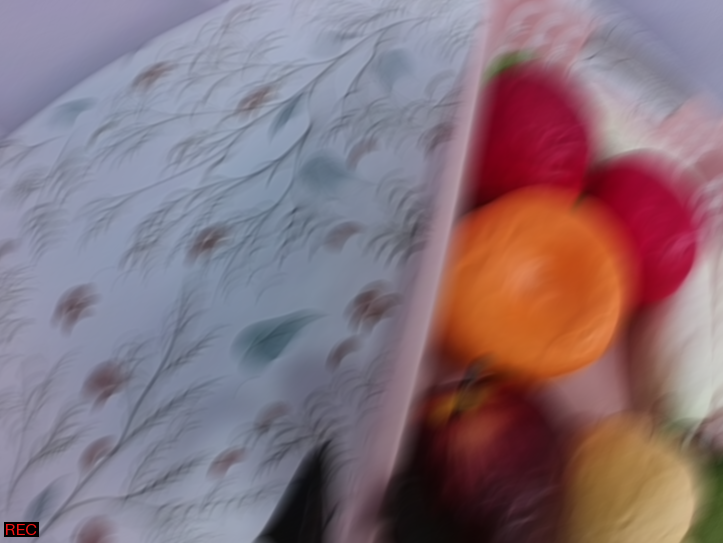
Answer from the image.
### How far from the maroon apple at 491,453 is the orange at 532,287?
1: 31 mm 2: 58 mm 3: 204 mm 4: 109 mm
2

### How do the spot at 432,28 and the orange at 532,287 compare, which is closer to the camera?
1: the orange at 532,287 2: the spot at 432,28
1

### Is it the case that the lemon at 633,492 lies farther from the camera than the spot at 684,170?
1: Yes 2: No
2

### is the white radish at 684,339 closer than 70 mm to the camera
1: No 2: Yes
1

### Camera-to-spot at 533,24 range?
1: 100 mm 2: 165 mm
2

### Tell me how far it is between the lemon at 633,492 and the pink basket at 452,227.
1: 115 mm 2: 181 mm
1

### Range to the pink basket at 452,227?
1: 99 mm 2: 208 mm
1

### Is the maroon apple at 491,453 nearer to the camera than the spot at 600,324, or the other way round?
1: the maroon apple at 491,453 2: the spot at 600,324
1

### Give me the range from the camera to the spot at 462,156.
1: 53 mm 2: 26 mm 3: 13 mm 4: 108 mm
4

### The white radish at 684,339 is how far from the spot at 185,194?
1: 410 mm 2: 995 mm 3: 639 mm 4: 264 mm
4

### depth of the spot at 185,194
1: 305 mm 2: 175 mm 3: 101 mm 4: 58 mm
2

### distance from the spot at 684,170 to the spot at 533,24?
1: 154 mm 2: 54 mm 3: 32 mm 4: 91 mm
1

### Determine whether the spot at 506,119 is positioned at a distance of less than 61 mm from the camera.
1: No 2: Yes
1

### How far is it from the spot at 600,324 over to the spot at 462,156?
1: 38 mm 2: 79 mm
2

